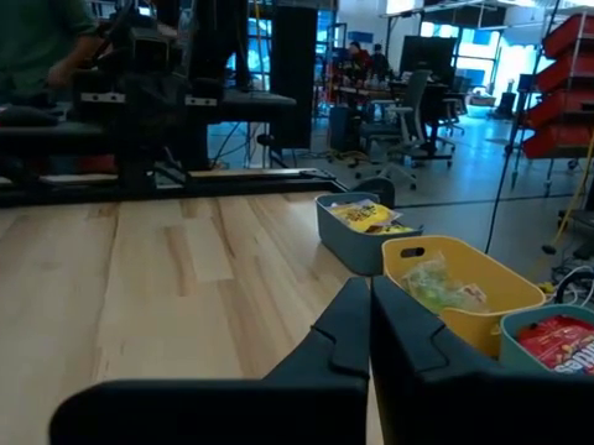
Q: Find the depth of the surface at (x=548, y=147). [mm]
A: about 3706mm
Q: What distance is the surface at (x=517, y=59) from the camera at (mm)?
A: about 4651mm
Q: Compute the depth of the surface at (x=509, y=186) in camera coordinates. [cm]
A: about 412.0cm
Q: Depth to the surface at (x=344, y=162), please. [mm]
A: about 4213mm
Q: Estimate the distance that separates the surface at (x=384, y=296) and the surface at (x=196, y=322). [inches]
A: about 13.0in
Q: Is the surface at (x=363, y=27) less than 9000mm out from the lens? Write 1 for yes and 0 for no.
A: 1
